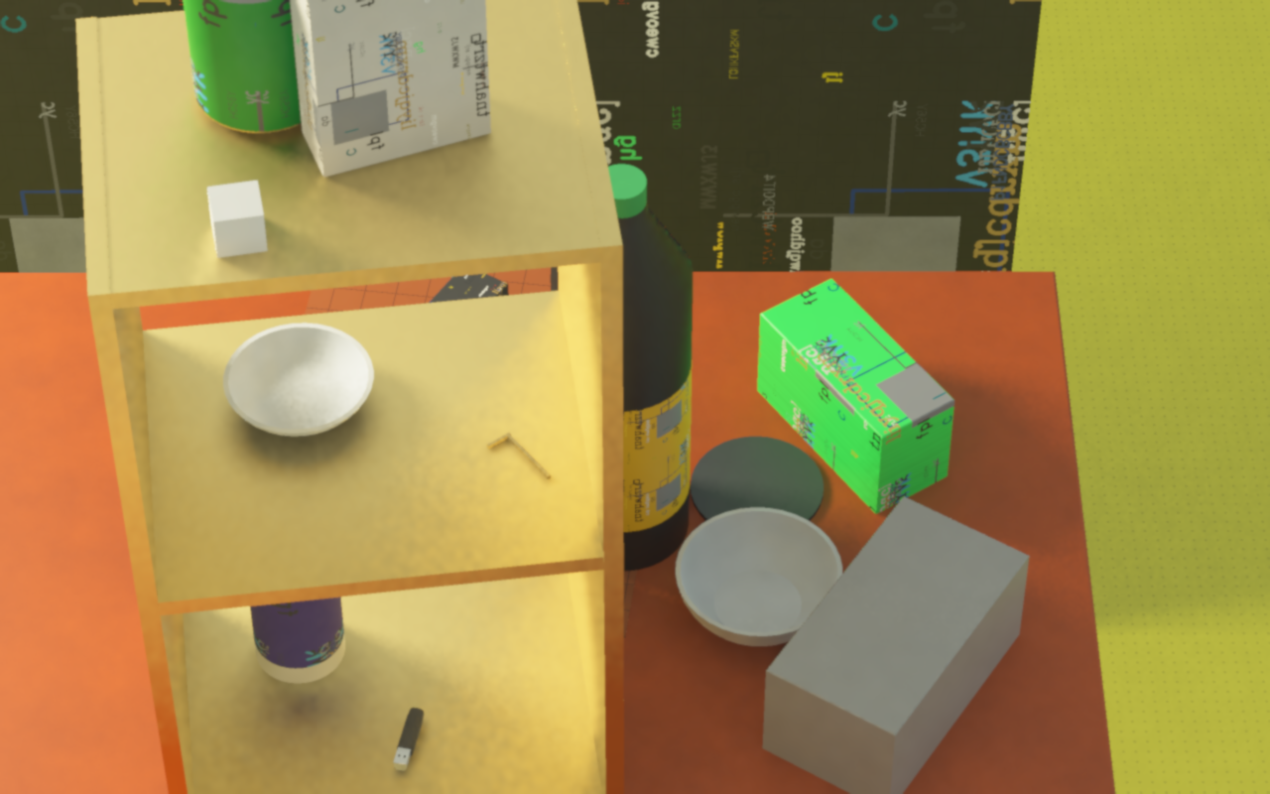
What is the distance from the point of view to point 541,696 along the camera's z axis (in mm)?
2239

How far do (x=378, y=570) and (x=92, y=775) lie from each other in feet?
1.071

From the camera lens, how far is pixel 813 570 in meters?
2.305

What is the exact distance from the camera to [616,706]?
6.879 ft

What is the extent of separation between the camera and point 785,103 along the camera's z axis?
275.1 cm

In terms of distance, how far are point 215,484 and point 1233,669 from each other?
1.428m

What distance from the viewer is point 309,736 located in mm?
2217

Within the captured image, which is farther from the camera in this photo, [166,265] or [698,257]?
[698,257]

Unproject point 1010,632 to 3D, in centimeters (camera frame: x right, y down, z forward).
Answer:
(24.0, 15.0, 226.6)

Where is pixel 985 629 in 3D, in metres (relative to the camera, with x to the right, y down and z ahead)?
(0.218, 0.145, 2.212)

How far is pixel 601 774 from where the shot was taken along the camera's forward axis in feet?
7.145

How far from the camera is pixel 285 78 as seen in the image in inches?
72.52

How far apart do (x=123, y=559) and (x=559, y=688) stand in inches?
12.22

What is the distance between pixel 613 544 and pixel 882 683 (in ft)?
0.833

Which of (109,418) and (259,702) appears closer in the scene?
(109,418)

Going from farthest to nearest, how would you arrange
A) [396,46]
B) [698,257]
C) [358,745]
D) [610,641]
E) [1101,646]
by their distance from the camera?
[1101,646] → [698,257] → [358,745] → [610,641] → [396,46]

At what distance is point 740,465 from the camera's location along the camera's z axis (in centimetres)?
238.0

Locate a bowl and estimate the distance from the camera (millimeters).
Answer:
(756, 574), 2317 millimeters

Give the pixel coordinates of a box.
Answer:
[854,395]
